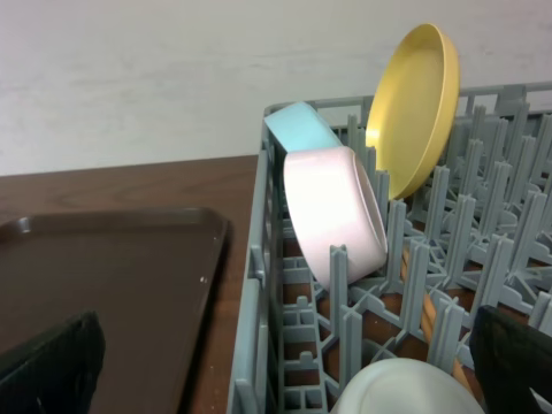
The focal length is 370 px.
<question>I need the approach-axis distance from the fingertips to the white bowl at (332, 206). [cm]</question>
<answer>16.2cm</answer>
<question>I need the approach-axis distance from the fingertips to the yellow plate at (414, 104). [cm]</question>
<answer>33.9cm</answer>
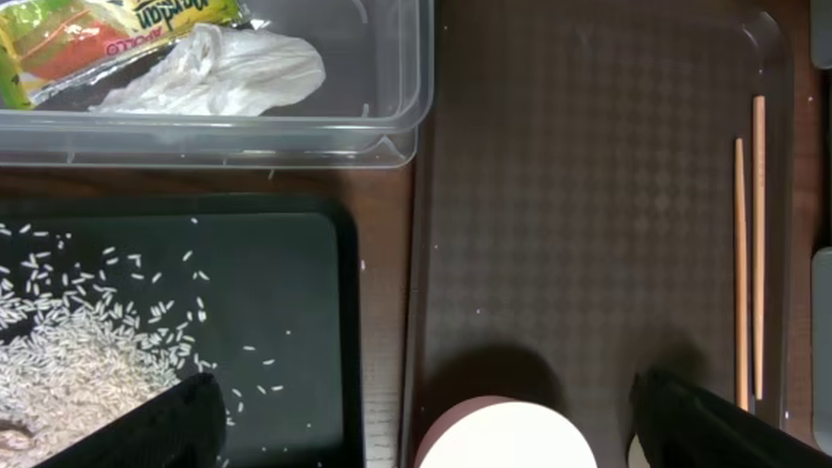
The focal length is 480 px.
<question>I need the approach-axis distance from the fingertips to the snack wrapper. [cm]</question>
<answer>20.6cm</answer>
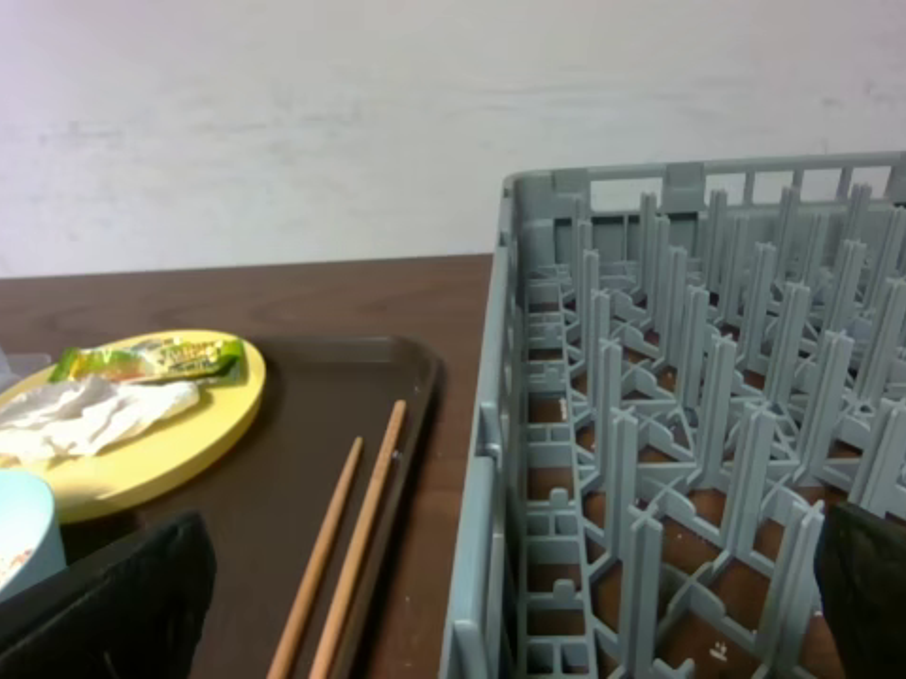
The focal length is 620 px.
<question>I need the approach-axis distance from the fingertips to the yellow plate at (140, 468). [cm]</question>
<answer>22.2cm</answer>
